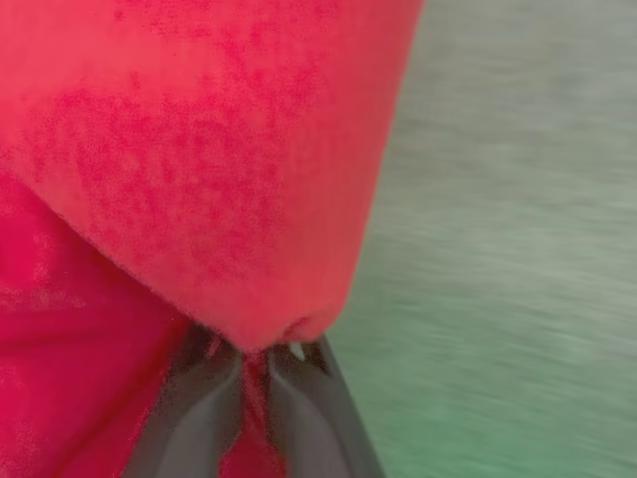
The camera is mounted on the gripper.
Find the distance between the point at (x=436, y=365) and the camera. 11.1 cm.
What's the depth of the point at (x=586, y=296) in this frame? 11.2 cm, roughly.
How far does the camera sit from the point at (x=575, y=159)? It's about 11.5 cm away.
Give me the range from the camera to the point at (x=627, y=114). The point at (x=627, y=114) sits about 11.6 cm away.
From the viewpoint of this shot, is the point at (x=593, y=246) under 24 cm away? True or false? True
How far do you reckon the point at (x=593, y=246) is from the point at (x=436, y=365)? I'd say 3.8 cm.
